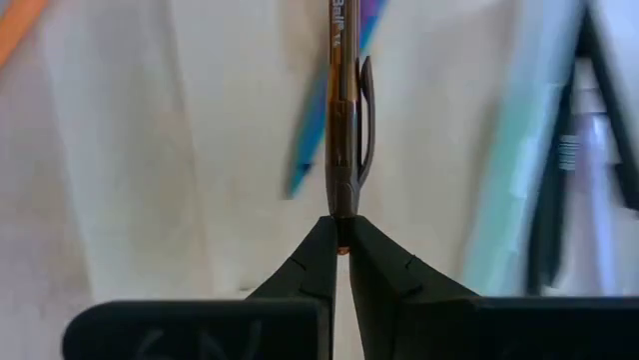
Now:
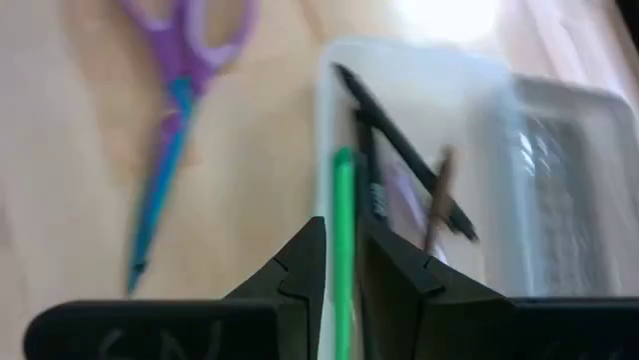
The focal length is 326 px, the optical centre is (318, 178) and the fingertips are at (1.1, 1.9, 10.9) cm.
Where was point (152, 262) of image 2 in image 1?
[316, 165]
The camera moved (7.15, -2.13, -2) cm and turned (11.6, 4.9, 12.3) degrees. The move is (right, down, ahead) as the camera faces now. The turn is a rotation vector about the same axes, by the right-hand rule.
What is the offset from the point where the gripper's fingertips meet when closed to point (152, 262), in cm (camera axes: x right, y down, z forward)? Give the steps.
Same point in image 1: (316, 165)
Lens distortion: small
With the camera's turn undone = (316, 165) rotated by (-11.6, -4.9, -12.3) degrees = (292, 235)
Parallax in x = 292 - 152 = 140 px
Pixels from centre = 292 - 318 = -26 px
Depth = (focal length * move right - pixels from centre * move ahead) / parallax = (326 * 7.15 - (-26) * (-2)) / 140 = (2330.9 - 52) / 140 = 2278.9 / 140 = 16.3 cm
Right of the camera = (x - centre x) * depth / focal length = (152 - 318) * 16.3 / 326 = -8.3 cm
Down from the camera = (y - centre y) * depth / focal length = (262 - 178) * 16.3 / 326 = 4.2 cm
From the fingertips = (right, down, depth) - fingertips = (-8.3, 4.2, 16.3) - (1.1, 1.9, 10.9) = (-9.4, 2.3, 5.4) cm
Between the fingers? no
